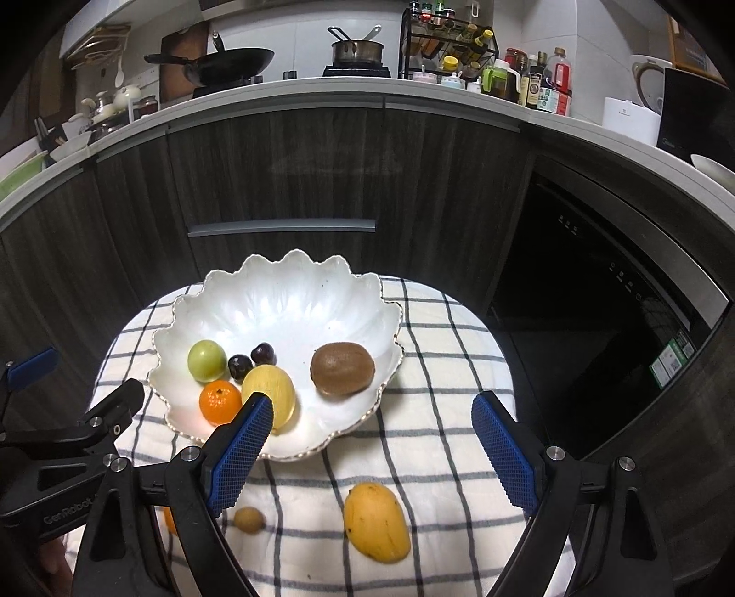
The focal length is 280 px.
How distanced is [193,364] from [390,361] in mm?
213

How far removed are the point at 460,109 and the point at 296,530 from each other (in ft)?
2.671

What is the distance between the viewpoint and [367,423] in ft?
0.921

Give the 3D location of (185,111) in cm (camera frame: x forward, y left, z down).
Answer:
(45.9, 47.2, -52.0)

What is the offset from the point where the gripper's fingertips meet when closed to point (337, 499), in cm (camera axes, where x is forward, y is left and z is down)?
(8.9, 3.2, 13.0)

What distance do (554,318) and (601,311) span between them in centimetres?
16.1

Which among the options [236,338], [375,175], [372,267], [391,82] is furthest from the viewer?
[372,267]

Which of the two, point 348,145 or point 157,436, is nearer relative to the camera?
point 157,436

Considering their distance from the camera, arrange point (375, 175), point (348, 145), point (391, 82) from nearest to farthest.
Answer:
point (391, 82) → point (348, 145) → point (375, 175)

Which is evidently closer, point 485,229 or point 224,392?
point 224,392

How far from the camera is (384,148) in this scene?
1.993 ft

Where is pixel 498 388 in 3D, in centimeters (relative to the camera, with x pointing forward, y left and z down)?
(31.3, -15.3, 8.8)

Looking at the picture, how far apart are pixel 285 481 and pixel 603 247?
1.975ft

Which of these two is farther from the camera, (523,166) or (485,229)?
(485,229)

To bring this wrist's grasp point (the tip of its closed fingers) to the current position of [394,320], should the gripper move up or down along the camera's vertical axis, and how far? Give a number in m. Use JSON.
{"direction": "up", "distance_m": 0.032}

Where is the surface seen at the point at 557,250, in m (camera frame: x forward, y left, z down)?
(0.532, -0.422, -0.148)

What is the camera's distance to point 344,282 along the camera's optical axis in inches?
14.54

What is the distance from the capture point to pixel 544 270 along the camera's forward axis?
595 millimetres

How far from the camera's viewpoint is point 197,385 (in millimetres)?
276

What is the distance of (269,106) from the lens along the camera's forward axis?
20.09 inches

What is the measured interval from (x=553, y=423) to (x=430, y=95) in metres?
0.816

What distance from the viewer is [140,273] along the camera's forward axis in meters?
0.806

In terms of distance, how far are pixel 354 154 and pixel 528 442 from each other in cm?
70.5

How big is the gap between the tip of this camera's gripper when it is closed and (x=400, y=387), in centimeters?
19.3

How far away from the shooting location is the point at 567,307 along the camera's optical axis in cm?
51.2

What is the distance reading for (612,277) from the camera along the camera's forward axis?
0.366 m

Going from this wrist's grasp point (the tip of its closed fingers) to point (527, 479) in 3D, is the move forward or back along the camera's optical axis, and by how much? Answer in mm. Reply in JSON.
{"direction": "back", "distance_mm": 67}
